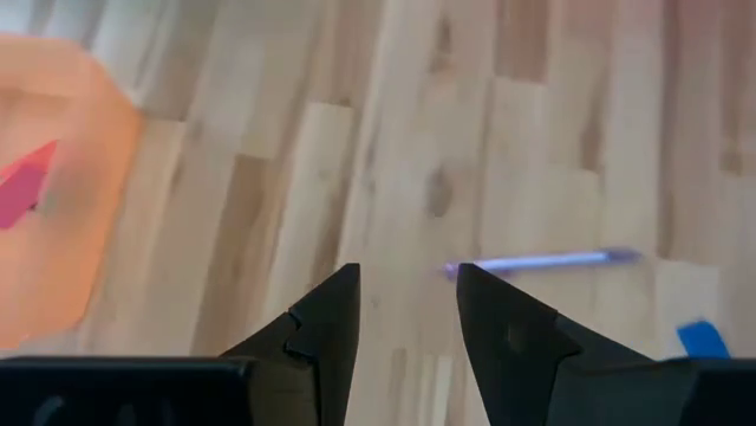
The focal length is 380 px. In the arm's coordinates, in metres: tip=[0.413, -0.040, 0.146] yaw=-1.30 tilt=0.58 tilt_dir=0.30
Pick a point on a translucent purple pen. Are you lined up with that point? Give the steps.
Translucent purple pen: at (607, 256)
Going straight down, the gripper lands at: (401, 296)
Error right in the picture ≈ 0.144 m
Error up in the picture ≈ 0.028 m
Picture right, in the arm's axes = (cos(yaw), sin(yaw)) = (cos(-1.30), sin(-1.30)) = (0.267, -0.964)
Picture up, in the arm's axes = (-sin(yaw), cos(yaw)) = (0.964, 0.267)
Move = error right × picture right + error up × picture up = 0.144 × (0.267, -0.964) + 0.028 × (0.964, 0.267) = (0.065, -0.131) m
Goal = tip + move = (0.413, -0.040) + (0.065, -0.131) = (0.478, -0.171) m
Length of the move = √(0.065² + (-0.131)²) = 0.146 m
Lined up (within 0.02 m)? 0.146 ≥ 0.02, so no
